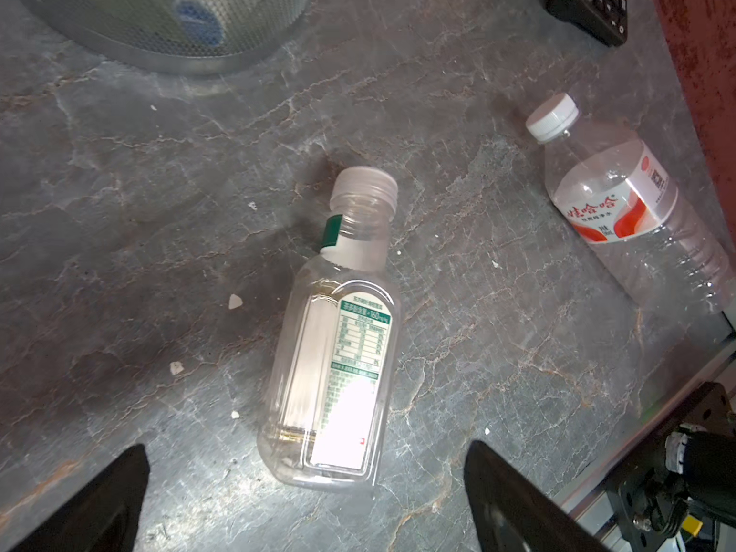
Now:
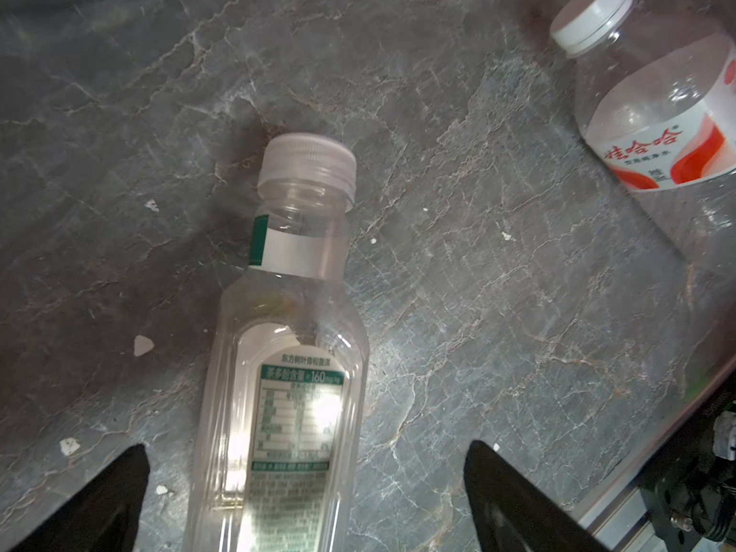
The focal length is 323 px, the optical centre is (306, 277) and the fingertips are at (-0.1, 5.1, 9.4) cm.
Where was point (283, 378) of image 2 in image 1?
[354, 311]
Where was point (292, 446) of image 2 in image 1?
[356, 357]
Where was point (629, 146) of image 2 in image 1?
[584, 208]
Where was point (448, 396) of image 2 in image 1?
[450, 381]
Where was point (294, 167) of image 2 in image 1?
[358, 186]
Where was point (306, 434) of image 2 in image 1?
[366, 351]
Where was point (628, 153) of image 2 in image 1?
[583, 212]
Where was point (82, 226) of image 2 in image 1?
[207, 212]
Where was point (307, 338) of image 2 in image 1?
[368, 290]
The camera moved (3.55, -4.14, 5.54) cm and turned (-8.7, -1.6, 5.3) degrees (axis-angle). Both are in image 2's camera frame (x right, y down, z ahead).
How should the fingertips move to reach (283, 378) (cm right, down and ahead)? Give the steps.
Same point in image 1: (354, 311)
Lens distortion: small
Without the rotation = (354, 311) rotated by (8.7, 1.6, -5.3) degrees = (364, 257)
Parallax in y = 257 - 378 = -121 px
Pixels from centre = 257 - 277 = -20 px
Depth = (focal length * move down - pixels from centre * move ahead) / parallax = (323 * (-4.14) - (-20) * 5.54) / (-121) = (-1337.22 - (-110.8)) / (-121) = -1226.42 / (-121) = 10.1 cm
Right of the camera: about -0.7 cm
Down from the camera: about 3.0 cm
From the fingertips = (right, down, depth) - fingertips = (-0.7, 3.0, 10.1) - (-0.1, 5.1, 9.4) = (-0.6, -2.1, 0.7) cm
Between the fingers? no
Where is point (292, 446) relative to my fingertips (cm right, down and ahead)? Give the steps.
Same point in image 1: (356, 357)
Lens distortion: small
Without the rotation = (356, 357) rotated by (8.7, 1.6, -5.3) degrees = (369, 302)
Parallax in y = 302 - 446 = -144 px
Pixels from centre = 302 - 277 = 25 px
Depth = (focal length * move down - pixels from centre * move ahead) / parallax = (323 * (-4.14) - 25 * 5.54) / (-144) = (-1337.22 - 138.5) / (-144) = -1475.72 / (-144) = 10.2 cm
Right of the camera: about -0.5 cm
Down from the camera: about 5.0 cm
From the fingertips = (right, down, depth) - fingertips = (-0.5, 5.0, 10.2) - (-0.1, 5.1, 9.4) = (-0.4, -0.1, 0.8) cm
Between the fingers? maybe
